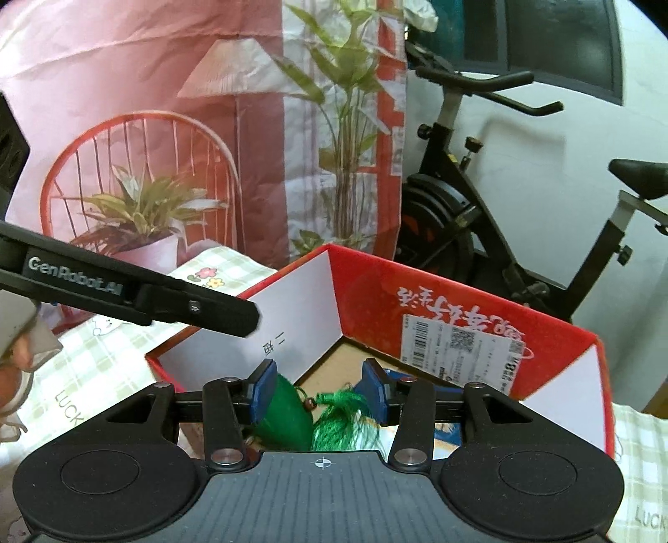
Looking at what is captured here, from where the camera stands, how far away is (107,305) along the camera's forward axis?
8.6 centimetres

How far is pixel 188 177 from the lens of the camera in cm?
52.7

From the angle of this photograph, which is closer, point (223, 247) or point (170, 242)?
point (170, 242)

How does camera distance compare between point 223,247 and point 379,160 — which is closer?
point 223,247

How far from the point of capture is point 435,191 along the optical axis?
892 millimetres

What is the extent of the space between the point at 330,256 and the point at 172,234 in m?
0.378

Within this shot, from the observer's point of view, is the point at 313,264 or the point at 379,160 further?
the point at 379,160

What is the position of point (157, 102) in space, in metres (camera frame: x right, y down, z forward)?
(-0.284, -0.333, 0.418)

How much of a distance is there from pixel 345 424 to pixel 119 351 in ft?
1.054

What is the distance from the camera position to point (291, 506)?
1.71 inches

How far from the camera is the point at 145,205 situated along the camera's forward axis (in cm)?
49.6

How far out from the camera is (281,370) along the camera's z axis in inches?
11.67

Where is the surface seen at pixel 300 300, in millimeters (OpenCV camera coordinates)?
(-18, 8, 314)

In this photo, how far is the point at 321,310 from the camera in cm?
34.1

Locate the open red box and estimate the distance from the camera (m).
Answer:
[367,287], 0.330 m

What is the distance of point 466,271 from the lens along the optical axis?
92.6cm

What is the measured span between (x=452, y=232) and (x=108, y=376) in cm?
92.7

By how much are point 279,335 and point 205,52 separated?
1.727ft
